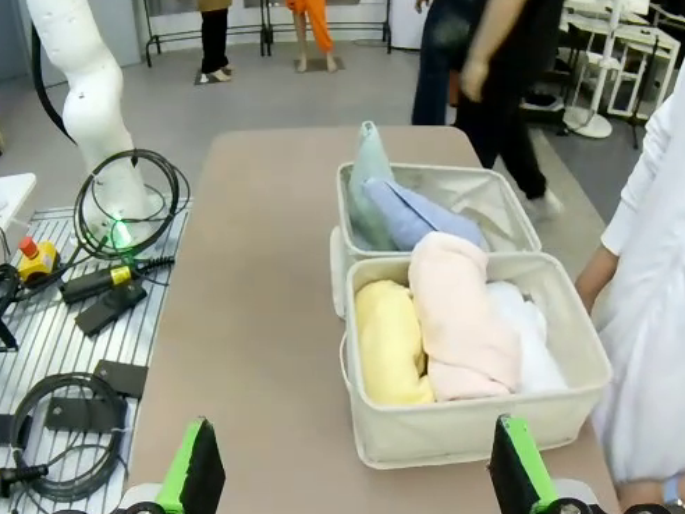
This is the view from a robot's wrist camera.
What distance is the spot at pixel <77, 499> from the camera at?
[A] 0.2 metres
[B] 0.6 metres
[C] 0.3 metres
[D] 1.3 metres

B

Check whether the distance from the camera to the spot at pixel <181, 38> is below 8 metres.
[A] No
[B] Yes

B

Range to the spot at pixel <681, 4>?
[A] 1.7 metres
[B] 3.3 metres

B

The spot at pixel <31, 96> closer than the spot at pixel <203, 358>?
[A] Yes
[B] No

B

